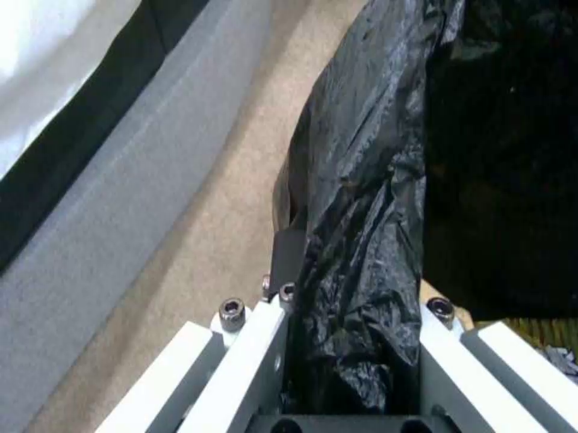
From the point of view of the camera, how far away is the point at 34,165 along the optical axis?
0.265 meters

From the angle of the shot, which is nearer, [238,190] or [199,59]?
[199,59]

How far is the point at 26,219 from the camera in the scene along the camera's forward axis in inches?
11.38

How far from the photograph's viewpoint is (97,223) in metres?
0.364

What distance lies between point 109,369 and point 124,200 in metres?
0.195

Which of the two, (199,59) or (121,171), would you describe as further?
(199,59)

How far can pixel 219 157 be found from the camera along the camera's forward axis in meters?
0.593

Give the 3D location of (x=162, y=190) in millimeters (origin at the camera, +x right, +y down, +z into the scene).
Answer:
(-200, -32, 457)

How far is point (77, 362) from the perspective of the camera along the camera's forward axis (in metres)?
0.433

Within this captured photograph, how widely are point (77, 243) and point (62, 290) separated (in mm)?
52

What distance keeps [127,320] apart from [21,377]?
129 mm

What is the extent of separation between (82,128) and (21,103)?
10.4cm

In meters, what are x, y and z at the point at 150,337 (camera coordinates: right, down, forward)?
(-0.216, 0.137, 0.450)

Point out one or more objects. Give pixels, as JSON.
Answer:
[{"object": "crinkly black bag", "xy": [361, 180]}]

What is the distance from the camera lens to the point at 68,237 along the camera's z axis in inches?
13.19

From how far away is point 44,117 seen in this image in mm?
232

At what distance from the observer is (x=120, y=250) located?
42.4 cm

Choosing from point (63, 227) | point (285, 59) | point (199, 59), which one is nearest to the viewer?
point (63, 227)
